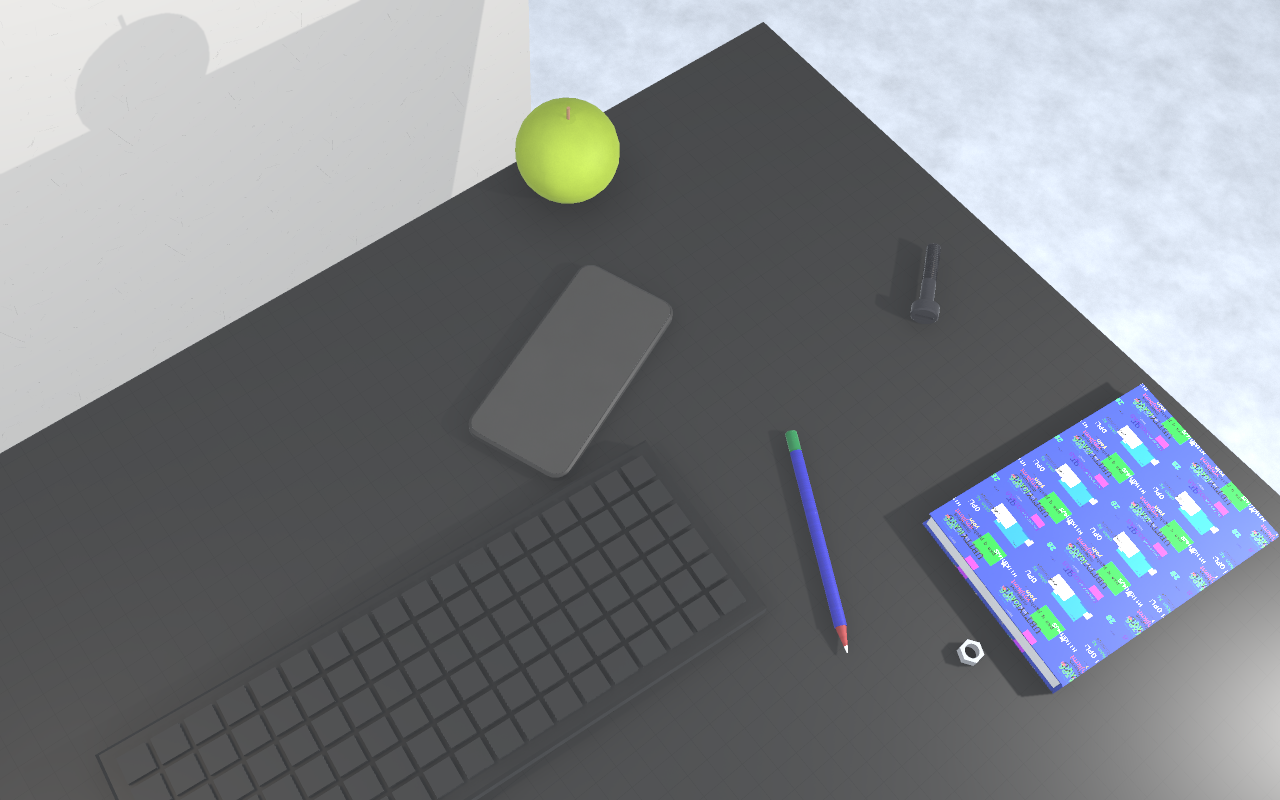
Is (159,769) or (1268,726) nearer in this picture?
(159,769)

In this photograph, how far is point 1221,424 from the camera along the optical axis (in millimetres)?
1500

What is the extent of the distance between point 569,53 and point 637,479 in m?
1.14

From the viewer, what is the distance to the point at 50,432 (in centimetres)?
74.0

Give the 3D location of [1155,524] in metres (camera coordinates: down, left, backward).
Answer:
(0.078, -0.322, -0.742)

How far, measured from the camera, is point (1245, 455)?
4.859 ft

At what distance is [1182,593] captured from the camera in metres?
0.72

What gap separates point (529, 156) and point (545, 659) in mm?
337

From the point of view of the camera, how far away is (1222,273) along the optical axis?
5.287 ft

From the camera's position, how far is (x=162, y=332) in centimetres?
129.1

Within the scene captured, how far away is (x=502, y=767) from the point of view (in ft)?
2.13

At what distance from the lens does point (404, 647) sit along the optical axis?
67.4cm

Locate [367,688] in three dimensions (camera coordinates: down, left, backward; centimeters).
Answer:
(16.1, 15.2, -66.2)

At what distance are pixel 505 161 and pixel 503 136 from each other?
0.05 metres

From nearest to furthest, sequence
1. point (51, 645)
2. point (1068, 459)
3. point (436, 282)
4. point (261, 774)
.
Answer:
point (261, 774)
point (51, 645)
point (1068, 459)
point (436, 282)

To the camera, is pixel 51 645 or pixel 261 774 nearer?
pixel 261 774

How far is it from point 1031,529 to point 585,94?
3.698 ft

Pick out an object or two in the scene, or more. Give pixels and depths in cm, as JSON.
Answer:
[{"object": "book", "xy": [1098, 535], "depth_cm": 73.6}, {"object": "phone", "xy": [571, 372], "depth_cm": 77.5}]
